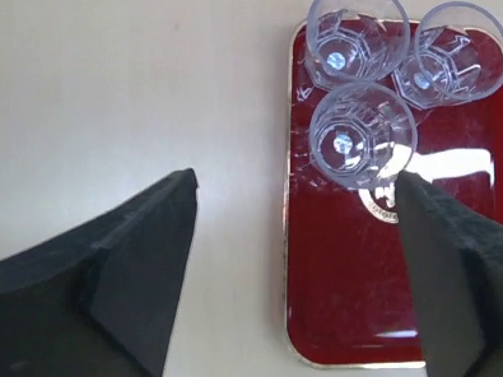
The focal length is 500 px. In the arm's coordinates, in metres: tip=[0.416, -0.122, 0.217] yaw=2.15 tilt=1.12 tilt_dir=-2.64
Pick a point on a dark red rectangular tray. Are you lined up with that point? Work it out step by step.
Dark red rectangular tray: pixel (350, 308)
Going straight down, the gripper lands at: (262, 215)
Error right in the image ≈ 0.061 m
Error up in the image ≈ -0.062 m
Image right, in the arm's axes = (cos(yaw), sin(yaw)) = (cos(2.15), sin(2.15)) = (-0.547, 0.837)
Image up, in the arm's axes = (-sin(yaw), cos(yaw)) = (-0.837, -0.547)
Move = error right · image right + error up · image up = 0.061 · (-0.547, 0.837) + (-0.062) · (-0.837, -0.547) = (0.019, 0.085) m
New position = tip + move = (0.416, -0.122) + (0.019, 0.085) = (0.435, -0.037) m
Distance to move = √(0.019² + 0.085²) = 0.087 m
Lined up (within 0.02 m)? 0.087 ≥ 0.02, so no
